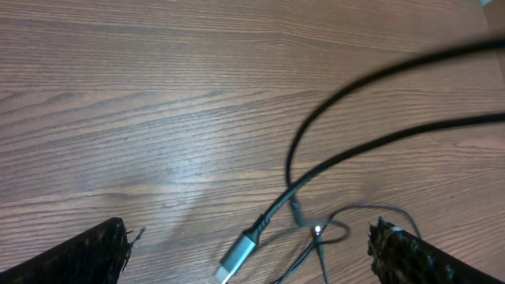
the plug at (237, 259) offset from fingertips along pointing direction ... 0.165 m
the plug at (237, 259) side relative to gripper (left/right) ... Left
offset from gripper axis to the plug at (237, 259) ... Left 0.020 m, down 0.215 m
